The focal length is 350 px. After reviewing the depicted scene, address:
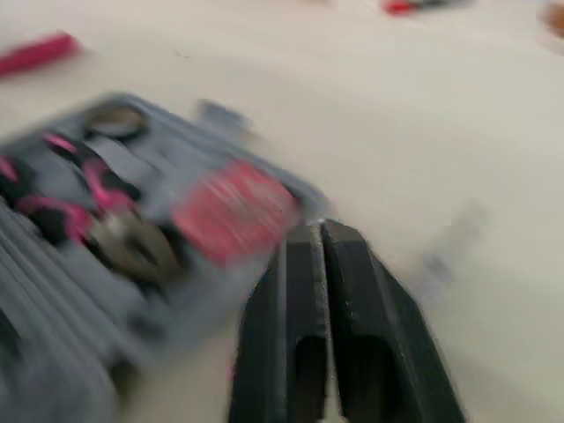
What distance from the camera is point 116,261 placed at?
0.155 metres

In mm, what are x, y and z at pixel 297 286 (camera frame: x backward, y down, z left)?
(-65, 14, -3)

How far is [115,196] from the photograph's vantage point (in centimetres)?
18.3

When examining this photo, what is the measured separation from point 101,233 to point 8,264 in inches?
1.81

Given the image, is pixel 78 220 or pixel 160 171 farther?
pixel 160 171

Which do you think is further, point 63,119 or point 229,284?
point 63,119

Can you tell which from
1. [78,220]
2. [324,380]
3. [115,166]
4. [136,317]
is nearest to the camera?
[324,380]

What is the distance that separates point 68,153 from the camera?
20.9 cm

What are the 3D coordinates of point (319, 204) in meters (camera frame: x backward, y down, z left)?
(-0.180, -0.004, -0.019)

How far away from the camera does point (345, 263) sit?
0.069m

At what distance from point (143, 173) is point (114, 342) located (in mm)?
112

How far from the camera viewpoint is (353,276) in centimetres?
6.7

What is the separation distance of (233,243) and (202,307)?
32 mm

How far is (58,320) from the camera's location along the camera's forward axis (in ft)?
0.451

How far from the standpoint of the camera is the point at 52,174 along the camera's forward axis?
20.9cm

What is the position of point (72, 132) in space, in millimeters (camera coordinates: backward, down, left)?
(-226, -53, 140)

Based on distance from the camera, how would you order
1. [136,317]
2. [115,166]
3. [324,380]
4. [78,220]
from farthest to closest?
[115,166] → [78,220] → [136,317] → [324,380]

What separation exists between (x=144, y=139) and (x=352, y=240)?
201 millimetres

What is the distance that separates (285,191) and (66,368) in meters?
0.121

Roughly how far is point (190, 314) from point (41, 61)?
34.0cm

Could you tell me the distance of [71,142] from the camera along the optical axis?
21.6cm

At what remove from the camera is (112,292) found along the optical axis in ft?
0.497

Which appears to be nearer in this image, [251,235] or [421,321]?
[421,321]
